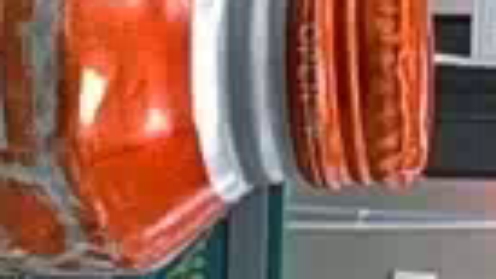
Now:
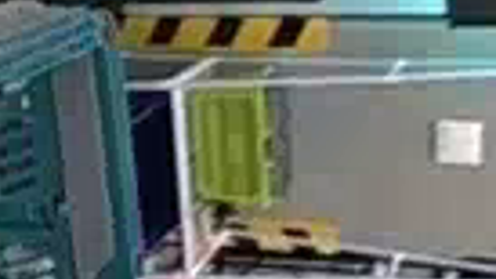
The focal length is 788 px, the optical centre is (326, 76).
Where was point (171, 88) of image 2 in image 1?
hidden
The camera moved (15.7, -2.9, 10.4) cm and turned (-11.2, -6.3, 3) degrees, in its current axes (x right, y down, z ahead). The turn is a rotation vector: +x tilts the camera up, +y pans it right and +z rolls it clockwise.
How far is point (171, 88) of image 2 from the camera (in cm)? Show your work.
In image 1: hidden, so can't triangulate
Estimated depth ≈ 202.0 cm
